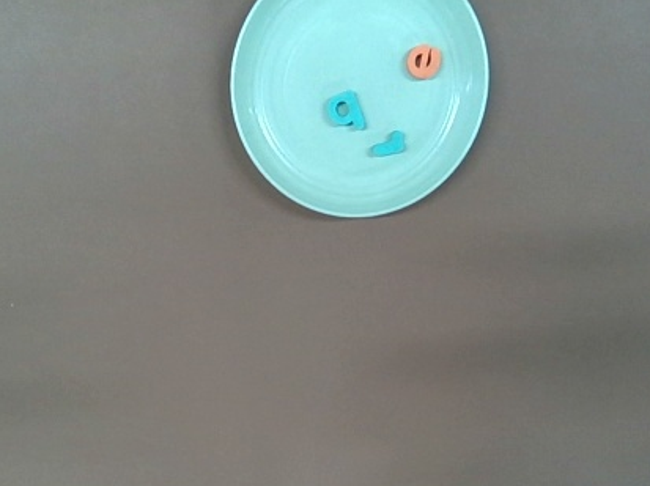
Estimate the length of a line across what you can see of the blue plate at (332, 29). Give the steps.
Real size ~ 19.6 cm
Edges: (232, 81), (487, 81)
Size in pixels = 487 - 232 = 255 px
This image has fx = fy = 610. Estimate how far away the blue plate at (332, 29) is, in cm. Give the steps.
Depth = focal length * real size / size in pixels = 610 * 19.6 / 255 = 46.9 cm
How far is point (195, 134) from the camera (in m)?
0.51
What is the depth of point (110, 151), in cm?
51.3
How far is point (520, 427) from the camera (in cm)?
58.8
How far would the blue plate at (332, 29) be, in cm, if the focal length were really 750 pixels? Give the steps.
Depth = focal length * real size / size in pixels = 750 * 19.6 / 255 = 57.6 cm
